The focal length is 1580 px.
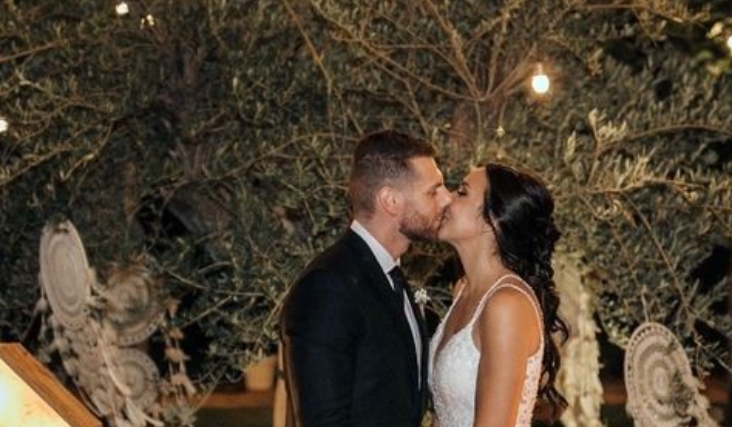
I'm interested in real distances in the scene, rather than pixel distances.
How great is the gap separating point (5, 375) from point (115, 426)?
3.45m

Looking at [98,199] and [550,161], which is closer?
[550,161]

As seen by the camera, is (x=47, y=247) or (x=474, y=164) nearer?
(x=474, y=164)

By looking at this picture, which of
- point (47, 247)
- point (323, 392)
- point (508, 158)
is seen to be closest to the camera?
point (323, 392)

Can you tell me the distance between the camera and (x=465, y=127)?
22.4ft

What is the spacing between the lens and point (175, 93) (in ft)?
22.8

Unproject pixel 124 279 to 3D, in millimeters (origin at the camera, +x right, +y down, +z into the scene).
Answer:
(-1190, 327, 7780)

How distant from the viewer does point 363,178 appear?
433cm

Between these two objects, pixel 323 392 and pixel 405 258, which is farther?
pixel 405 258

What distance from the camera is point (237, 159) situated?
6.59 meters

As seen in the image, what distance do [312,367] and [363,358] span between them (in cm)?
15

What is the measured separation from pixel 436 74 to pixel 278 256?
1.15 metres

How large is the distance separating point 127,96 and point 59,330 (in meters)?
1.63

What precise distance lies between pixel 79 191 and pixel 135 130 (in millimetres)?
414

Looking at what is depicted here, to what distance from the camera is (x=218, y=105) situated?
6.78m

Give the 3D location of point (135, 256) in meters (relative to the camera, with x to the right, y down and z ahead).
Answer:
(-1.02, 0.19, 6.98)

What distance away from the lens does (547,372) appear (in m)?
4.65

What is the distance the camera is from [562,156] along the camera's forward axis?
6.25m

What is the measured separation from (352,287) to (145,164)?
335cm

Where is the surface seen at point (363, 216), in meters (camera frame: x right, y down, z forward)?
(-0.01, 0.01, 4.32)

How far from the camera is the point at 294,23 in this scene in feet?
21.7

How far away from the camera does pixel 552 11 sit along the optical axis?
260 inches

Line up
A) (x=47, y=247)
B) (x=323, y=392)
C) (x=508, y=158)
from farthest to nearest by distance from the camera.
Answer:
(x=47, y=247), (x=508, y=158), (x=323, y=392)
